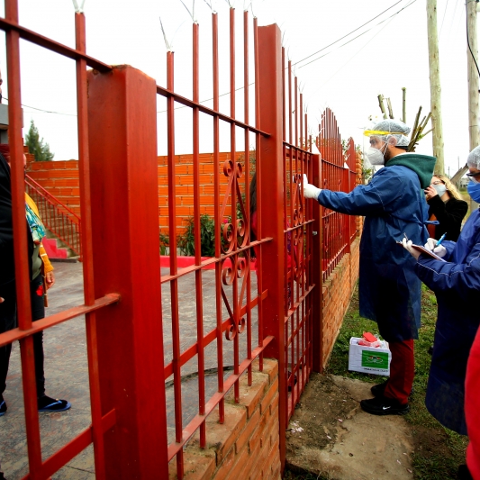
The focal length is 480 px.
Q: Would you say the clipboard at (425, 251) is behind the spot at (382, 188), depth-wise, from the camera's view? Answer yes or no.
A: no
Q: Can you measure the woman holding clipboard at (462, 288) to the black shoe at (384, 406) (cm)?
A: 121.6cm
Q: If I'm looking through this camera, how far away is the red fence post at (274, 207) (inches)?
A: 81.8in
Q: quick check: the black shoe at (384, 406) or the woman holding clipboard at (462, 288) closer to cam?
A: the woman holding clipboard
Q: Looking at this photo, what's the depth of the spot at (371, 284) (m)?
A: 2.923m
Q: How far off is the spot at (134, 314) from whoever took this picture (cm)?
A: 121.3cm
